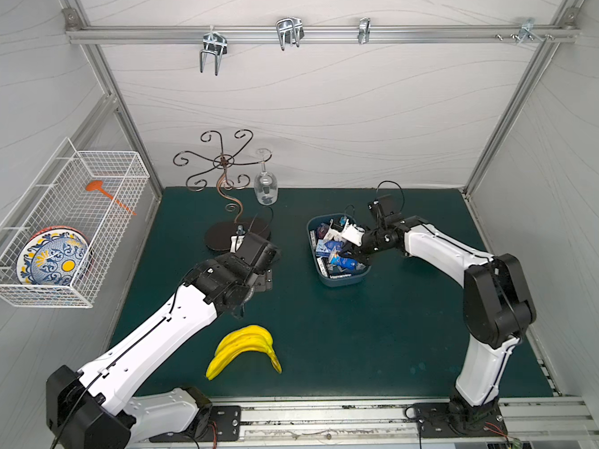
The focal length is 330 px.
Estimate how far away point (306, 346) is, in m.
0.857
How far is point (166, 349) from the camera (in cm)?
44.9
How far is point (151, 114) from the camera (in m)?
1.012
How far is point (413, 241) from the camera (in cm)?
66.9
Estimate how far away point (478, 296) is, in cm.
50.9
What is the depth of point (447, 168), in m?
1.198
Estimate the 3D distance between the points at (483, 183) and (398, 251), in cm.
70.4
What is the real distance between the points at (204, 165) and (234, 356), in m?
0.498
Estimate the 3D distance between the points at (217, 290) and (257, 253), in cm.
9.8
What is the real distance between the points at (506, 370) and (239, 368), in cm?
59.2
